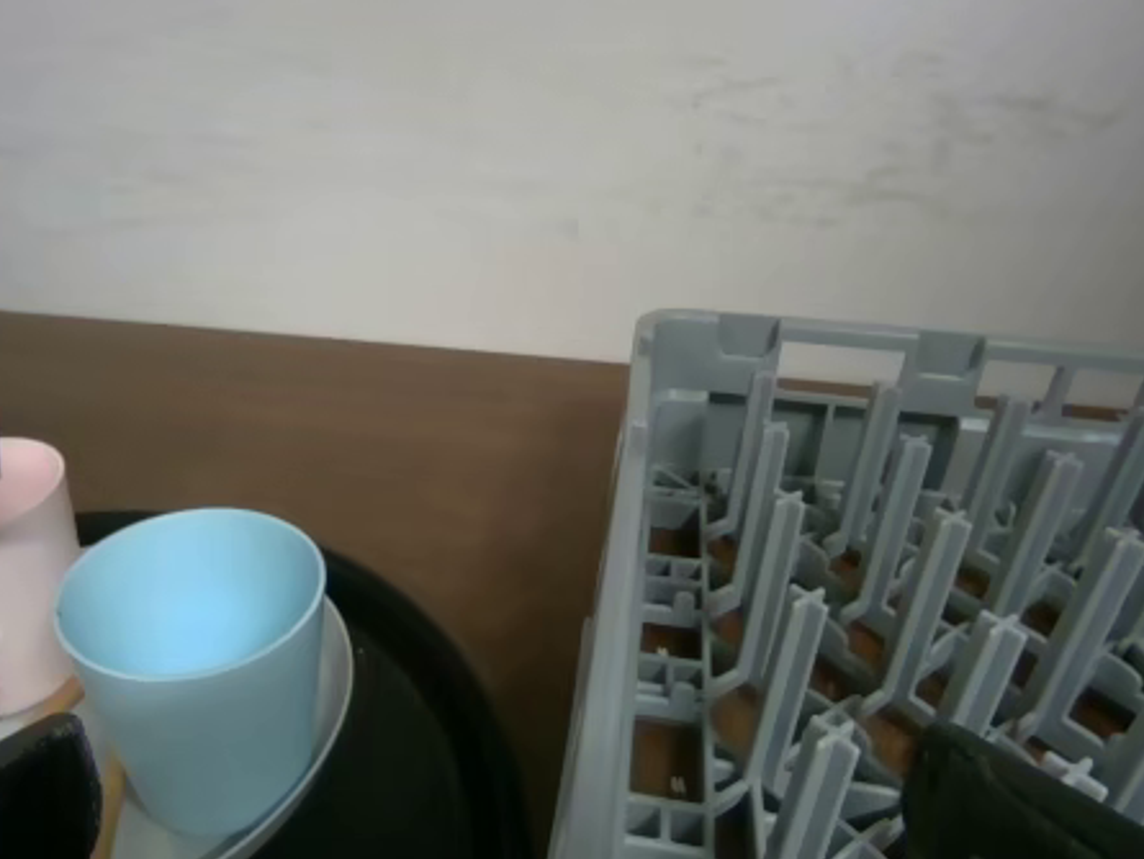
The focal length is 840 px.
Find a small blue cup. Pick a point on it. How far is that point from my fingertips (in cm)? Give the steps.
Where the fingertips would meet: pixel (486, 762), depth ≈ 9.5 cm
Small blue cup: pixel (191, 608), depth ≈ 27.8 cm
Ahead = object depth - fingertip depth = 27.8 - 9.5 = 18.3 cm
Right of the fingertips ≈ -9.9 cm
Down from the fingertips ≈ 1.6 cm
Total distance = √(ahead² + right² + down²) = √(18.3² + (-9.9)² + 1.6²) = 20.9 cm
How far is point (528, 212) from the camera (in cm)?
58.5
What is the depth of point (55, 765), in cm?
8.6
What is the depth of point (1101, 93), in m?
0.491
